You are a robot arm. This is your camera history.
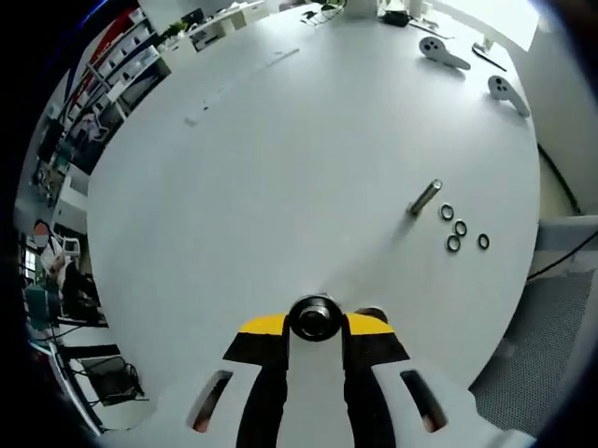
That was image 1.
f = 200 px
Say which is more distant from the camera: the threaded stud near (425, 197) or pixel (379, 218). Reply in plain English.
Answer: I think pixel (379, 218).
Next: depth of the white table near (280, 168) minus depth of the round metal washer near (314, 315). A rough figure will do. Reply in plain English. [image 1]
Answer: I'd say 10 centimeters.
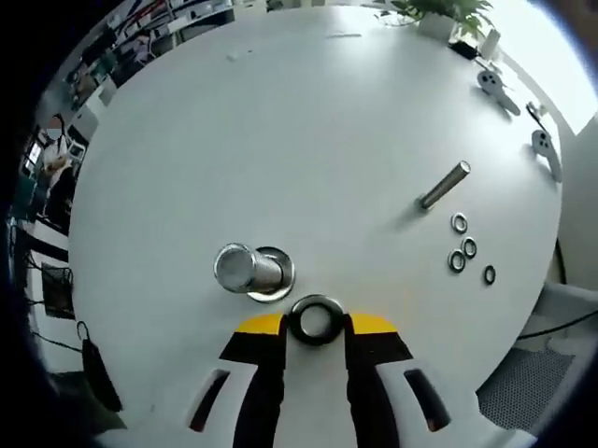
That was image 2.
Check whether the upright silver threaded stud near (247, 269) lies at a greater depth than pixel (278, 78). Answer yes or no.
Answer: No
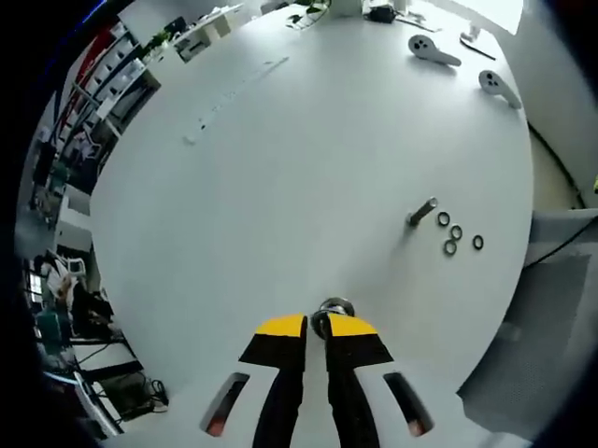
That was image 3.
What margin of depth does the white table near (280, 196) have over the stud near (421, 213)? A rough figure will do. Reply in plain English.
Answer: by 7 centimeters
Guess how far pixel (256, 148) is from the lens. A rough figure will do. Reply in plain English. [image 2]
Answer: Approximately 16 centimeters.
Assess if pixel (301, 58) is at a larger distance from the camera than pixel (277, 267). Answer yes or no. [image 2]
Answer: Yes
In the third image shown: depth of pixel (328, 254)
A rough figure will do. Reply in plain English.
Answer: I'd estimate 21 centimeters.
